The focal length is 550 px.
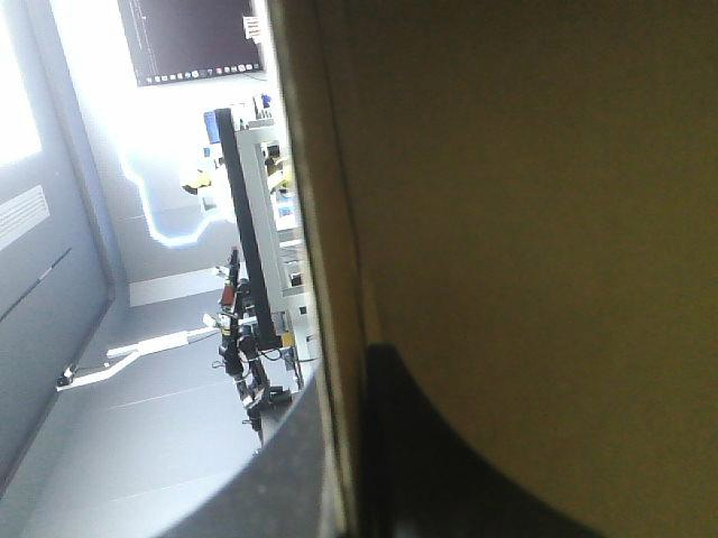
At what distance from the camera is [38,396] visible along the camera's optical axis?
3811mm

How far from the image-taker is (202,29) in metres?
4.37

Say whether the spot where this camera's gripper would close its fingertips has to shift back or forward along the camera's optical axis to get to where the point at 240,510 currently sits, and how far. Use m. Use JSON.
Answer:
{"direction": "back", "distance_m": 0.056}

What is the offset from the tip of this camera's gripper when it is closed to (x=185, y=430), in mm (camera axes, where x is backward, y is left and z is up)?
(-3621, 1133, -1241)

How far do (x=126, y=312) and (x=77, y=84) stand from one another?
1.92 metres

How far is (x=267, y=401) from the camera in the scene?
2169 millimetres

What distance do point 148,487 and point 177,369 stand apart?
3.398 feet

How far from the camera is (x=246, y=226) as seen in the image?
188.8cm

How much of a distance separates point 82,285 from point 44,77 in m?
1.61

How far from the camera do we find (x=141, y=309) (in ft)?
16.03

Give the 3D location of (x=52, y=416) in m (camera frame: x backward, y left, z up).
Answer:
(-3.920, 2.114, -1.226)

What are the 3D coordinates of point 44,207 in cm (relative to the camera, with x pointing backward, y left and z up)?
(-407.1, 225.5, 24.5)

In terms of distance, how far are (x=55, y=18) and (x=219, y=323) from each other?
3315mm

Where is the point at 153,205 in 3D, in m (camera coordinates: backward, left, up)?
(-4.787, 1.732, 0.309)

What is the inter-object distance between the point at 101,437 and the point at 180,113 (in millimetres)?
2527

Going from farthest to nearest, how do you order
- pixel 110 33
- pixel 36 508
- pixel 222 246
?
pixel 222 246
pixel 110 33
pixel 36 508

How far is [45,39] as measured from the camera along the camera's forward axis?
4.19 meters

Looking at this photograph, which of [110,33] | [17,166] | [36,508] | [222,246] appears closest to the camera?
[36,508]

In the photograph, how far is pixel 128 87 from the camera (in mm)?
4442

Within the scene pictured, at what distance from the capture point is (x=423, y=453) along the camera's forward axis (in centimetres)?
7.6

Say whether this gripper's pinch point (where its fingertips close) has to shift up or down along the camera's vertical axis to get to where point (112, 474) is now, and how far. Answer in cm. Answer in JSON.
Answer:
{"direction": "down", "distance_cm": 141.9}

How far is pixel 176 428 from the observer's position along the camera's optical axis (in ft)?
12.35

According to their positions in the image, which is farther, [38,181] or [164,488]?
[38,181]

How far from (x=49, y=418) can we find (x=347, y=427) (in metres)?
4.52

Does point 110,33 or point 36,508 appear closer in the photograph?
point 36,508

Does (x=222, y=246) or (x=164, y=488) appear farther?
(x=222, y=246)

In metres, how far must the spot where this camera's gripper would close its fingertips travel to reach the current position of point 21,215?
4.33
